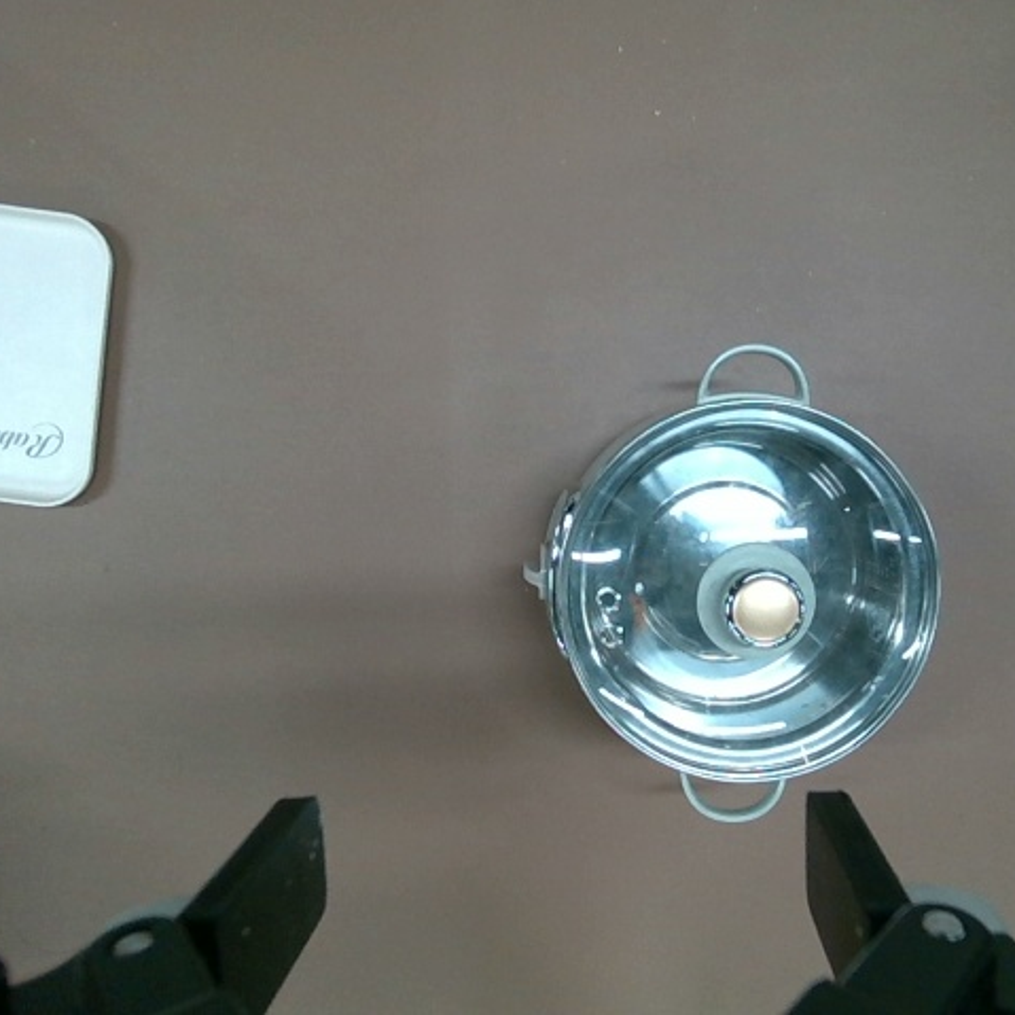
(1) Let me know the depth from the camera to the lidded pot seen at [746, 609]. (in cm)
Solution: 46.6 cm
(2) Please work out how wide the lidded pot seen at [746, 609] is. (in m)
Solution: 0.245 m
